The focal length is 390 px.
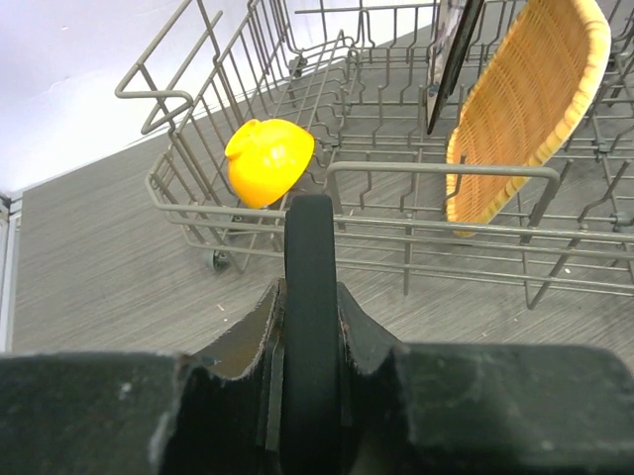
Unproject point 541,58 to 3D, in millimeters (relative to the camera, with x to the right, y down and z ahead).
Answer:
(191, -154, 328)

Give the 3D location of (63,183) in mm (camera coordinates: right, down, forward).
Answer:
(-405, -89, 614)

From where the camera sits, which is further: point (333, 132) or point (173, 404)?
point (333, 132)

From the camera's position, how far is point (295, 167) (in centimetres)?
40.7

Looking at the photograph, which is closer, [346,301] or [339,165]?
[346,301]

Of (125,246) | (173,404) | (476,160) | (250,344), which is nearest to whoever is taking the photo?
(173,404)

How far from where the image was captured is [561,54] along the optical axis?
0.959ft

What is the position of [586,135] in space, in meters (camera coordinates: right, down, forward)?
(0.332, -0.129, 0.475)

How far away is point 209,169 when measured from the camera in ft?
1.874

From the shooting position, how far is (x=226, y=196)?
0.531 metres

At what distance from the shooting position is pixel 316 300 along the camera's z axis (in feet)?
0.313

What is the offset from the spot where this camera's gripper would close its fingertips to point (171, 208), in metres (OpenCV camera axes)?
(-0.115, -0.044, 0.165)

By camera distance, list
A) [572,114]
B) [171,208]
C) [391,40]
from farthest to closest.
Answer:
[391,40] → [171,208] → [572,114]

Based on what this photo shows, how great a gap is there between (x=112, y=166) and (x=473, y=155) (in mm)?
537

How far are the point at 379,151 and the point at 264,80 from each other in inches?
11.31

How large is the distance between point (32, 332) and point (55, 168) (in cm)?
32.3

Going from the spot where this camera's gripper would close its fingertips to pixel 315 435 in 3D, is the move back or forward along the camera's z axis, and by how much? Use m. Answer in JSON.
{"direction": "back", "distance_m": 0.069}

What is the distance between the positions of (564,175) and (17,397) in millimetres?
514

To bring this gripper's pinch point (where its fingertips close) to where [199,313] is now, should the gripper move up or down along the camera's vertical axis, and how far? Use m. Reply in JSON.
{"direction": "down", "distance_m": 0.064}

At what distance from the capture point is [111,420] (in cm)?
3.1

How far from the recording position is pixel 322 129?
1.850 feet

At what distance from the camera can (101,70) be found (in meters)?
0.582

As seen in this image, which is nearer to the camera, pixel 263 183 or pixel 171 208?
pixel 171 208

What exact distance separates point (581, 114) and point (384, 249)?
9.01 inches

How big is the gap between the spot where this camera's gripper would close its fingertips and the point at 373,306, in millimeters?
266

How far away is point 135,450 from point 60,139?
743mm

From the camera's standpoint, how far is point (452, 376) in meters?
0.033
